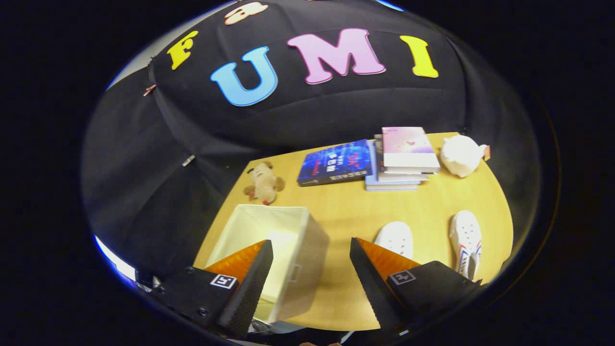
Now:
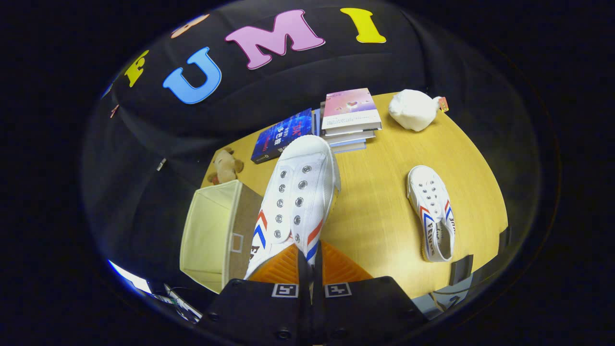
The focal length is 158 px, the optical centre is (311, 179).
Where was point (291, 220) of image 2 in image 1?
hidden
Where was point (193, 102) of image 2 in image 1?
[241, 105]
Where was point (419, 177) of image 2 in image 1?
[462, 221]
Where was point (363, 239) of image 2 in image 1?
hidden
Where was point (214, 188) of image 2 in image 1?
[265, 208]
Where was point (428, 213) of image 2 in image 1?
[465, 250]
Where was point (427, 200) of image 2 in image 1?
[466, 240]
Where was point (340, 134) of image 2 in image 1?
[399, 174]
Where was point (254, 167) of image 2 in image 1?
[298, 189]
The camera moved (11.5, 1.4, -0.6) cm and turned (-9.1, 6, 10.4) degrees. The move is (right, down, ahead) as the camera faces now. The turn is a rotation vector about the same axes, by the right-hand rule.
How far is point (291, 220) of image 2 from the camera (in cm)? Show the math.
Same point in image 1: hidden, so can't triangulate
Estimated depth ≈ 13.7 cm
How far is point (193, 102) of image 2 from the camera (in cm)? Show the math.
Same point in image 1: (241, 105)
Lens distortion: too large to triangulate
Estimated depth ≈ 57.9 cm
